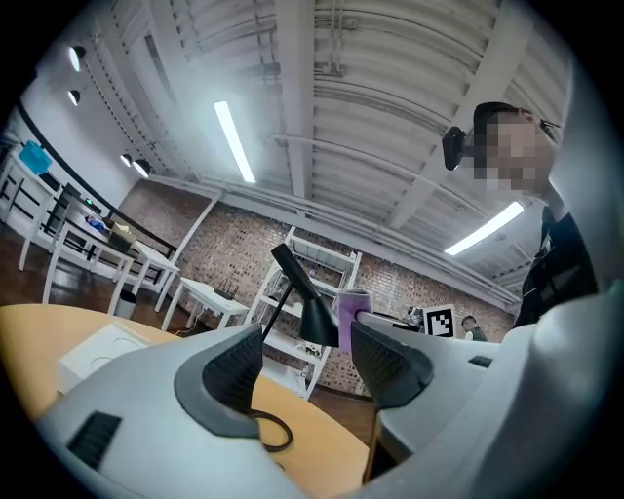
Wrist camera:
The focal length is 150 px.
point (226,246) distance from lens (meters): 2.50
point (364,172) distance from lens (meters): 1.86
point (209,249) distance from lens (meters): 2.47
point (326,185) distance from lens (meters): 2.34
